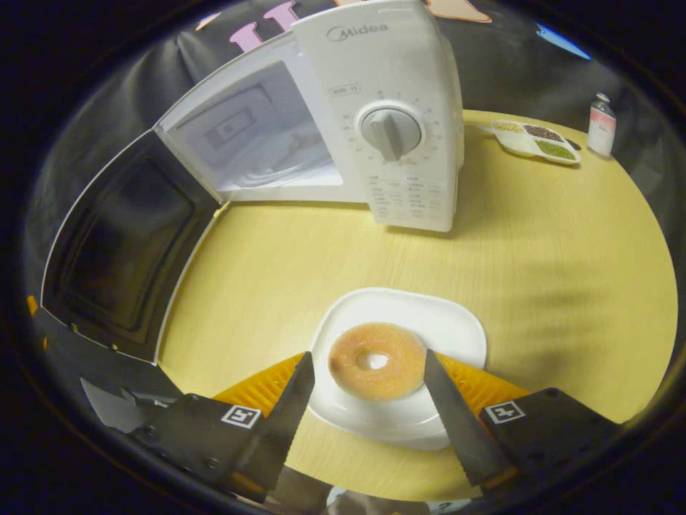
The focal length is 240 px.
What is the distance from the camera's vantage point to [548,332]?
0.414 feet

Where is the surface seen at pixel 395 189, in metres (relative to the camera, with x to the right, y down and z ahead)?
(0.046, -0.070, 0.194)

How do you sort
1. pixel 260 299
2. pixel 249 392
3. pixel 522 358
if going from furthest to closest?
pixel 260 299 → pixel 522 358 → pixel 249 392

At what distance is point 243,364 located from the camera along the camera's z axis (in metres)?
0.224

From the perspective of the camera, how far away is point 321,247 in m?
0.280

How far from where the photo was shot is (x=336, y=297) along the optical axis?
23.3cm

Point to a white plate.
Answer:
(438,325)

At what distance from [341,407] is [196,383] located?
0.752ft

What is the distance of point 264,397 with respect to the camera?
8.7 cm

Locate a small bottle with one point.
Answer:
(601, 125)

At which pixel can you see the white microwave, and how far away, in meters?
(381, 114), 0.123 meters

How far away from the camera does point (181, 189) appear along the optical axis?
1.033 ft

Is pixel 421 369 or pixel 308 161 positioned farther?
pixel 308 161

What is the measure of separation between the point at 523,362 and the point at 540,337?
3.0 centimetres

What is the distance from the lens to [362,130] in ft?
0.469

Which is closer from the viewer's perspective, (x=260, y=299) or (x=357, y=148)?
(x=357, y=148)

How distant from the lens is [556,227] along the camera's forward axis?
17.1 cm

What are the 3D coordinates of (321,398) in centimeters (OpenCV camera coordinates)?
(-2.4, 14.8, 17.5)

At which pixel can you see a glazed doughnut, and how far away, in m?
(377, 360), 0.159 m

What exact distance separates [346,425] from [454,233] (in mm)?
243

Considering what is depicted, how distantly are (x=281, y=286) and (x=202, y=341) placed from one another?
0.164 metres
